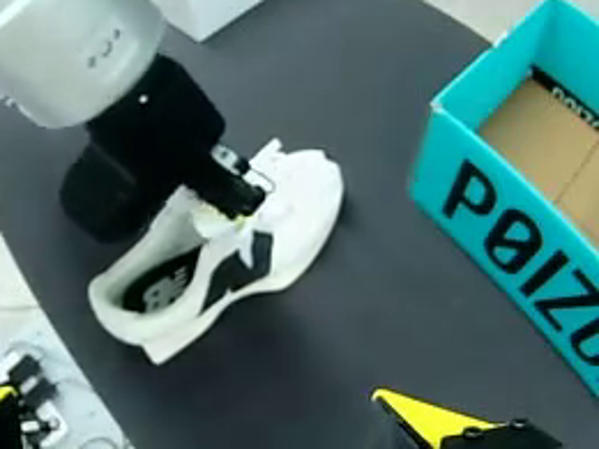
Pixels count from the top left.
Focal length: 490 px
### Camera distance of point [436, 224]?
Depth: 543 millimeters.

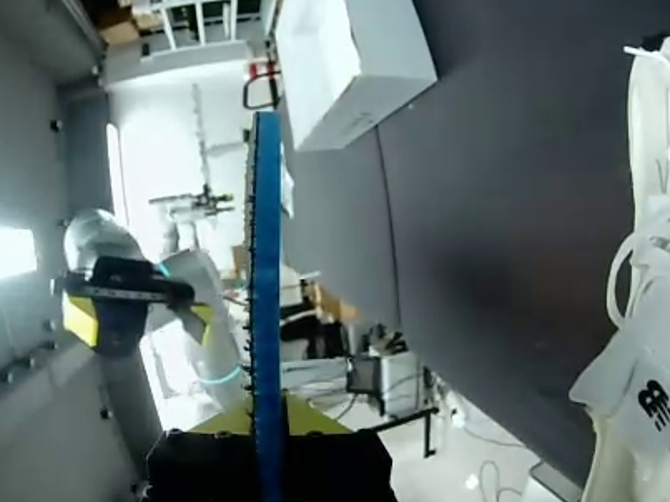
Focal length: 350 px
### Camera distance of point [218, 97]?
Depth: 4445 millimeters.

